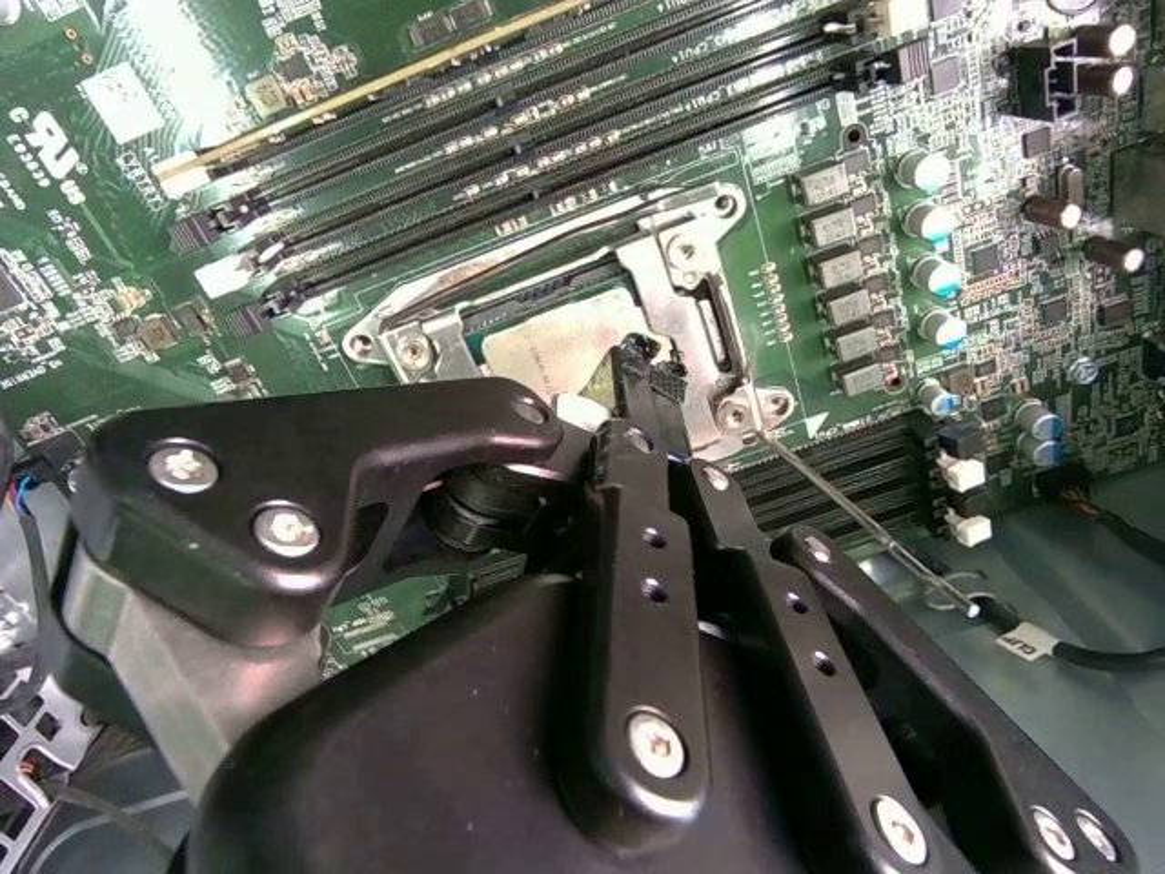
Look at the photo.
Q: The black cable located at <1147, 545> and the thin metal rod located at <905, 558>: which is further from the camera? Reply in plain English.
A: Given the black cable located at <1147, 545> and the thin metal rod located at <905, 558>, the farther one from the lens is the thin metal rod.
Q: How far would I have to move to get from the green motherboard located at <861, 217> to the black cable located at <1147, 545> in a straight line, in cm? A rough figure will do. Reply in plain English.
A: As the crow flies, the green motherboard located at <861, 217> to the black cable located at <1147, 545> is 11 centimetres.
